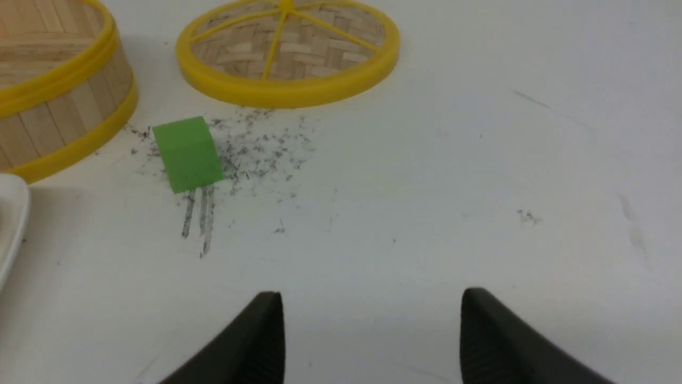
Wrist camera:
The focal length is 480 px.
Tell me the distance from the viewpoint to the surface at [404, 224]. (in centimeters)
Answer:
Somewhere near 31.1 centimeters.
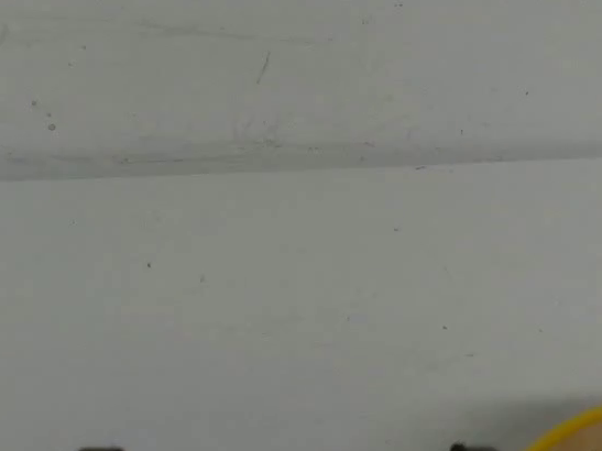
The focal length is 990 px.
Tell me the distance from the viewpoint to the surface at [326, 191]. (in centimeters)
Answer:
Somewhere near 70.0 centimeters.
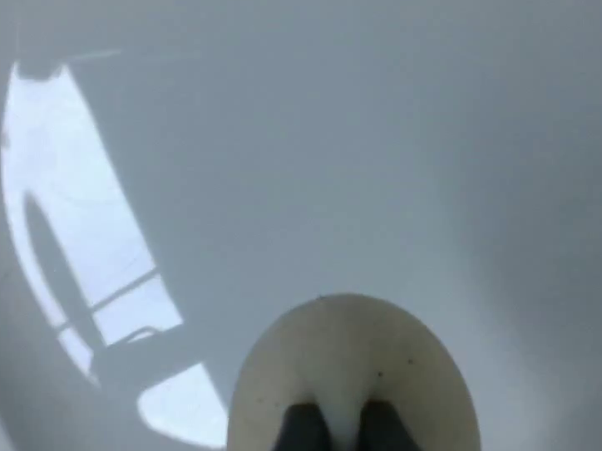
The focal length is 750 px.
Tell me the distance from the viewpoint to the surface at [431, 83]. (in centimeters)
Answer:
Somewhere near 20.5 centimeters.
